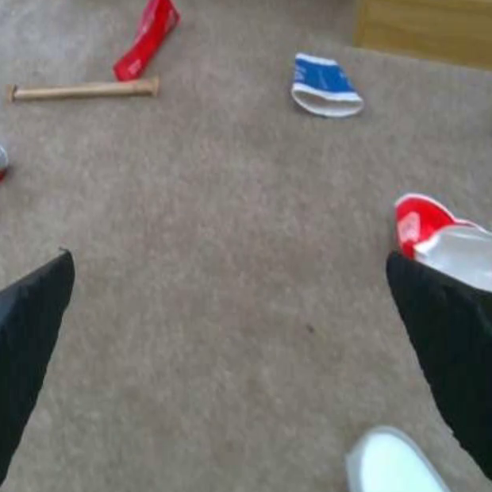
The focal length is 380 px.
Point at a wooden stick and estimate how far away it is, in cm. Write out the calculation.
Pixel: (137, 86)
Endpoints: (7, 92), (158, 86)
Span in the image = √((158 − 7)² + (92 − 86)²) = 151 px
Real span ≈ 26.8 cm
Distance = focal length × real span ÷ span in the image = 380 × 26.8 ÷ 151 = 67.4 cm
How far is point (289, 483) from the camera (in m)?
0.35
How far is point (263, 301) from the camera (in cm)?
44.7
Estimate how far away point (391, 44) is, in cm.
72.3
